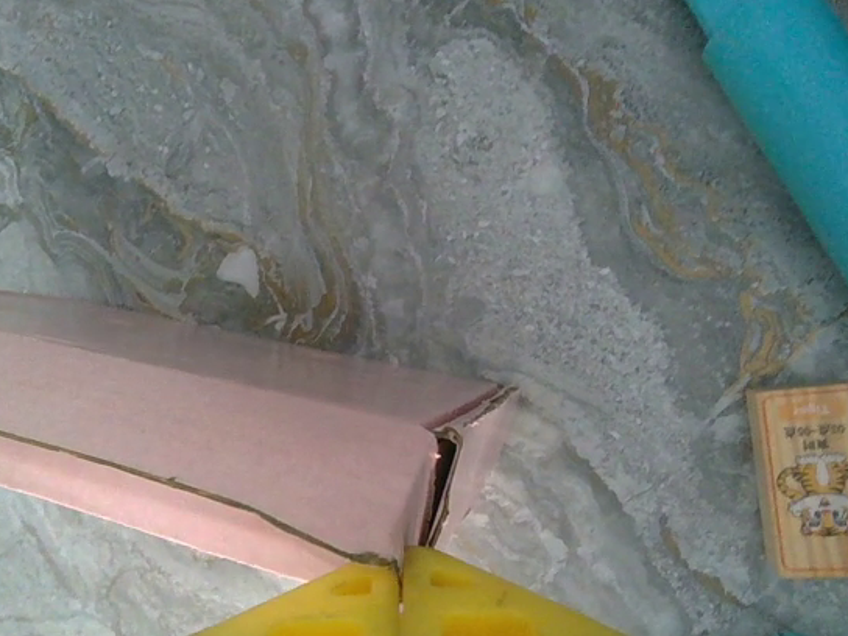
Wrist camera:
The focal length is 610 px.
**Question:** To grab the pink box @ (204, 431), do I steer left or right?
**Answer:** Left.

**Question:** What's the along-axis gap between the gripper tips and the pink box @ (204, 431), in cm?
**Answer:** About 2.6 centimetres.

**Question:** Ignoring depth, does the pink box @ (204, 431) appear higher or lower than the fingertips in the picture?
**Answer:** Higher.

